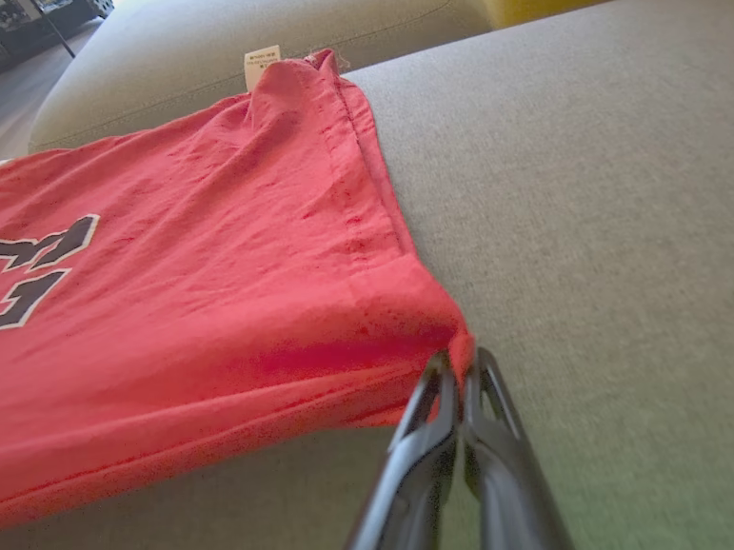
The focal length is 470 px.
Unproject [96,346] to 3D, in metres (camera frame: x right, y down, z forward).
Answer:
(-0.087, 0.024, 0.171)

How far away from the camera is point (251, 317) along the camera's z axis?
5.88 inches

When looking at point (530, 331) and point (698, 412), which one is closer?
point (698, 412)

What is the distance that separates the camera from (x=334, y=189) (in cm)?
19.7

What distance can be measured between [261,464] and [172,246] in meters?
0.099

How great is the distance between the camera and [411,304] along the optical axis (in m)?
0.130

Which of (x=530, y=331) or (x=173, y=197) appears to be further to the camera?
(x=173, y=197)

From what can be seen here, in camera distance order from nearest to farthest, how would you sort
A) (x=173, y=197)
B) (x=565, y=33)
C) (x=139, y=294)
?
(x=139, y=294) < (x=173, y=197) < (x=565, y=33)

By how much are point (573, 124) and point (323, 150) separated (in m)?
0.116

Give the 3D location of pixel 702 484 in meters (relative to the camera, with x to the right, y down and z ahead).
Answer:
(0.080, 0.051, 0.101)

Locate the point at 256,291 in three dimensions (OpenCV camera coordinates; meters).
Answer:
(-0.035, 0.006, 0.166)

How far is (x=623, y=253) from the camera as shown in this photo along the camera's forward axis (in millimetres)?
153

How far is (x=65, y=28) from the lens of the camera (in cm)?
242.2

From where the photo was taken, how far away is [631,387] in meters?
0.122

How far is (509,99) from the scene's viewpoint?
240 millimetres

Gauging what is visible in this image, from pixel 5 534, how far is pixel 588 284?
20.6 centimetres

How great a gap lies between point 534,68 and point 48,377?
10.34 inches

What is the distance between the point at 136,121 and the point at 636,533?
59.3cm

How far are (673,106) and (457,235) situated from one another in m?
0.121

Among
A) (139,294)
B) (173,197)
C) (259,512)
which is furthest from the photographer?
(173,197)

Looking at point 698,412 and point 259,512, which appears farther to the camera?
point 259,512

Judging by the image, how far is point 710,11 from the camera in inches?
10.07

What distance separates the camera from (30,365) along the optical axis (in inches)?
6.88
